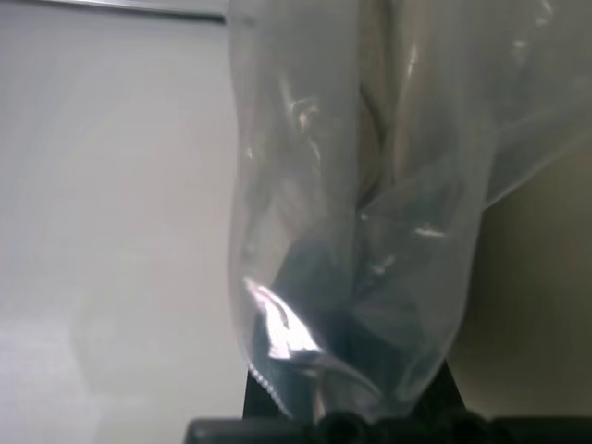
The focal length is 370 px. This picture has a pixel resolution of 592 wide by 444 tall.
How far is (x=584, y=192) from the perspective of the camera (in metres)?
0.139

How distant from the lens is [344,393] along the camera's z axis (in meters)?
0.084

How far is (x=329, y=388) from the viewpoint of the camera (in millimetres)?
84

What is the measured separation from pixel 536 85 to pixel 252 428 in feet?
0.582

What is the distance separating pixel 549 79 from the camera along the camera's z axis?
15.7 cm

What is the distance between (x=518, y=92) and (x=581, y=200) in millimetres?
55

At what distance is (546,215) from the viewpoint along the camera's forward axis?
14.7 centimetres

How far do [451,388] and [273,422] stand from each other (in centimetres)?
4.9

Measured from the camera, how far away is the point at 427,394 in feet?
0.273

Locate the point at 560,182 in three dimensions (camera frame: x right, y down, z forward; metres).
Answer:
(0.106, -0.017, 0.144)

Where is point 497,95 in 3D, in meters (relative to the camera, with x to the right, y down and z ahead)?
(0.090, -0.057, 0.161)

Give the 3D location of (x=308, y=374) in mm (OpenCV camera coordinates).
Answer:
(3, 35, 84)

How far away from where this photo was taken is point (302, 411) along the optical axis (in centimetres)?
8.1

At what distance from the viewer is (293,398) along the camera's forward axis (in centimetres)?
8.3

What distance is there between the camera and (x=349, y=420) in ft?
0.190
